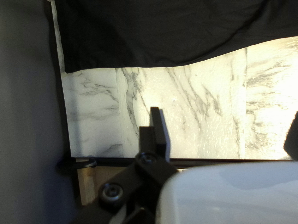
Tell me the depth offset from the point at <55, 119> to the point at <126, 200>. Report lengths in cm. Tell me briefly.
Around -51.0 cm, I think.
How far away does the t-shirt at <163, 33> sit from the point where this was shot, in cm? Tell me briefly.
The depth is 53.5 cm.
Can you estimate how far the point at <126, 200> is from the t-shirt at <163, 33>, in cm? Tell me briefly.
approx 49.8 cm
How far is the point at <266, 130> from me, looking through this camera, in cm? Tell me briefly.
54.1 cm from the camera.
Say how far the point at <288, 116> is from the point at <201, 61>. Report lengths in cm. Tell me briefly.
Somewhere around 23.2 cm.
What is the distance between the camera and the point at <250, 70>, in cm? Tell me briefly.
I'd say 52.2 cm.
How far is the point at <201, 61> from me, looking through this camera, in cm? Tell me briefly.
I'd say 53.4 cm.
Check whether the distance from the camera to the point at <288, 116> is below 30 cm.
No
